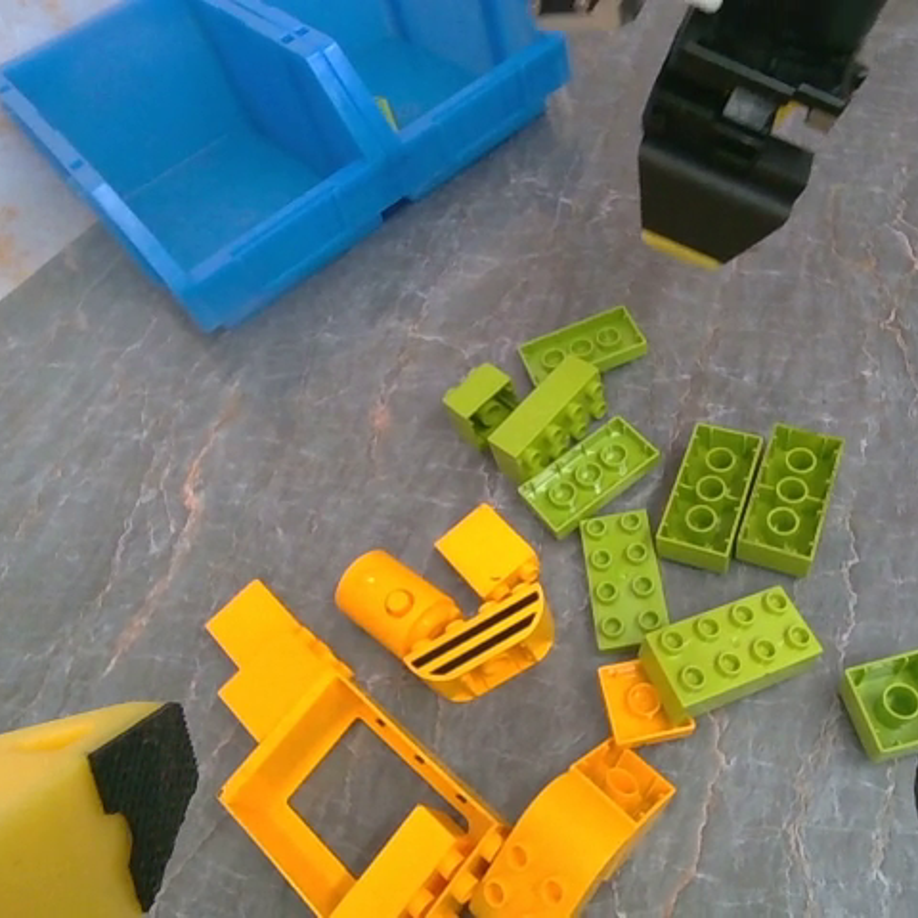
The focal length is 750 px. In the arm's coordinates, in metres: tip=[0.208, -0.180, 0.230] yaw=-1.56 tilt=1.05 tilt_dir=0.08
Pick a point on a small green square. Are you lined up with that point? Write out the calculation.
Small green square: at (896, 697)
Going straight down, the gripper lands at: (646, 891)
Offset right in the image: about 0.100 m
Offset up in the image: about 0.061 m
Image right, in the arm's axes = (cos(yaw), sin(yaw)) = (cos(-1.56), sin(-1.56)) = (0.011, -1.000)
Image up, in the arm's axes = (-sin(yaw), cos(yaw)) = (1.000, 0.011)
Move = offset right * image right + offset up * image up = 0.100 * (0.011, -1.000) + 0.061 * (1.000, 0.011) = (0.062, -0.099) m
New position = tip + move = (0.208, -0.180) + (0.062, -0.099) = (0.270, -0.279) m
Distance to move = sqrt(0.062^2 + (-0.099)^2) = 0.117 m
Lined up (within 0.02 m)? 0.117 >= 0.02, so no
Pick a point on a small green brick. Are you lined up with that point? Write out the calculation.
Small green brick: at (704, 660)
Going straight down, the gripper lands at: (646, 891)
Offset right in the image: about 0.029 m
Offset up in the image: about 0.075 m
Image right, in the arm's axes = (cos(yaw), sin(yaw)) = (cos(-1.56), sin(-1.56)) = (0.011, -1.000)
Image up, in the arm's axes = (-sin(yaw), cos(yaw)) = (1.000, 0.011)
Move = offset right * image right + offset up * image up = 0.029 * (0.011, -1.000) + 0.075 * (1.000, 0.011) = (0.075, -0.028) m
New position = tip + move = (0.208, -0.180) + (0.075, -0.028) = (0.283, -0.208) m
Distance to move = sqrt(0.075^2 + (-0.028)^2) = 0.080 m
Lined up (within 0.02 m)? 0.080 >= 0.02, so no
